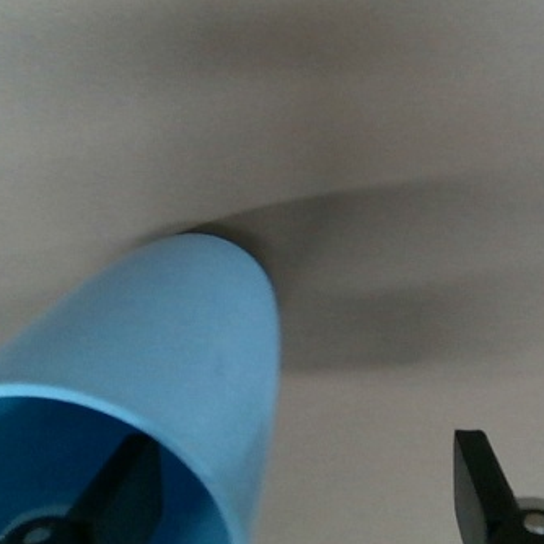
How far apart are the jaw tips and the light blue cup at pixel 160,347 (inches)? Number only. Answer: 2.0
